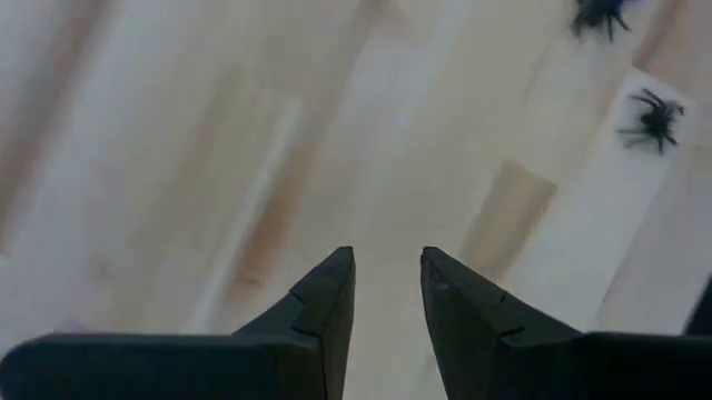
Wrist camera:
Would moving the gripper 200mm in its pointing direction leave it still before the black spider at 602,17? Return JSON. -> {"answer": false}
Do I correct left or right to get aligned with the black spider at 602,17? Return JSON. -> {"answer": "right"}
